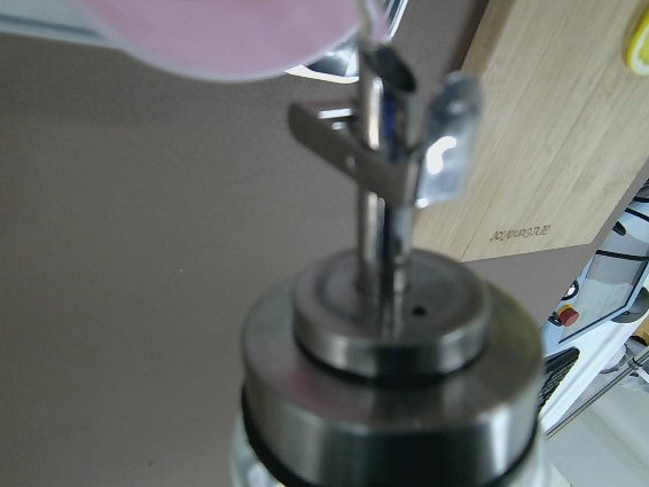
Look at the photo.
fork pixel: Not found.
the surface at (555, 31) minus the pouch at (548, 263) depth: Pouch not found.
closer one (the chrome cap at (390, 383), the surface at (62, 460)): The chrome cap at (390, 383).
